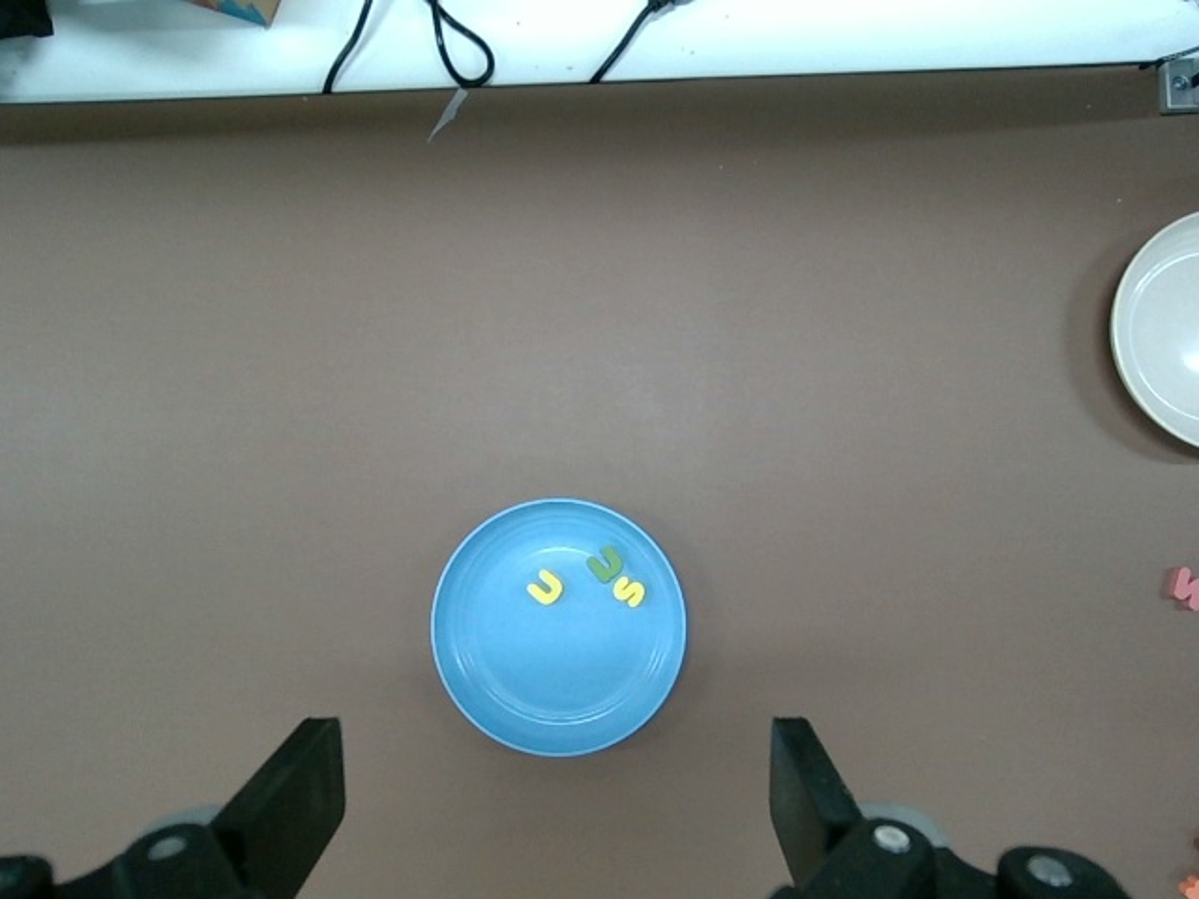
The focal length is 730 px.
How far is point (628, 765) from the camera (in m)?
0.575
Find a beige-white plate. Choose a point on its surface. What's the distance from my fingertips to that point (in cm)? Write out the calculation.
Where the fingertips would meet: pixel (559, 732), depth ≈ 16.4 cm
Beige-white plate: pixel (1153, 358), depth ≈ 57.9 cm
Forward = object depth - fingertip depth = 57.9 - 16.4 = 41.5 cm
Right of the fingertips ≈ 45.1 cm
Down from the fingertips ≈ -14.2 cm
Total distance = sqrt(forward^2 + right^2 + down^2) = sqrt(41.5^2 + 45.1^2 + (-14.2)^2) = 62.9 cm
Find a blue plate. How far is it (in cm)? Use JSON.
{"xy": [553, 684], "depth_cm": 57.4}
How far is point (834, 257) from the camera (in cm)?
59.8
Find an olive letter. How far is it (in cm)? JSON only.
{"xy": [604, 564], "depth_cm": 57.9}
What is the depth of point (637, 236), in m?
0.603
